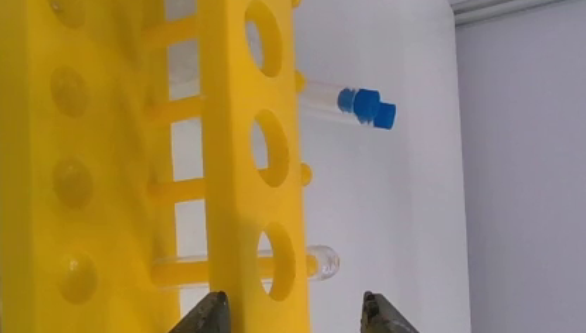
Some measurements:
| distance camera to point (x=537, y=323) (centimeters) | 80 |
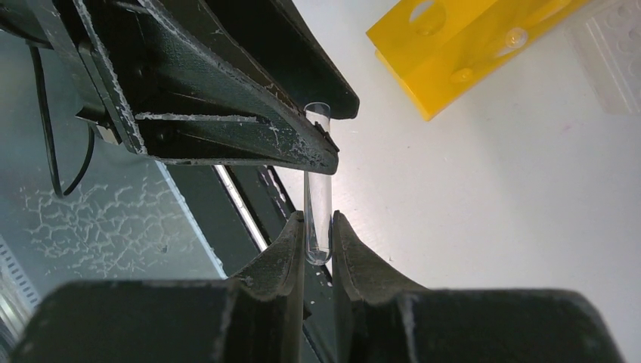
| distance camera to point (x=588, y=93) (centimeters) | 26 |
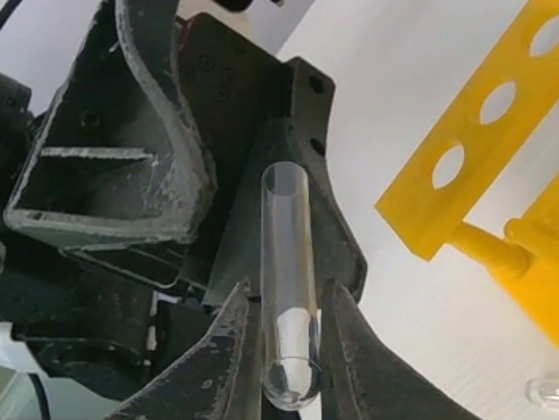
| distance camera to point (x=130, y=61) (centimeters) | 20 |
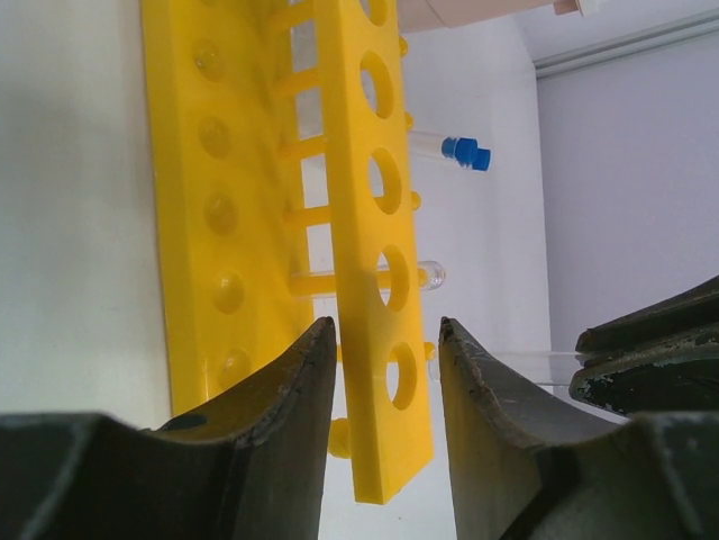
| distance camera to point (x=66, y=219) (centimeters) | 16 |
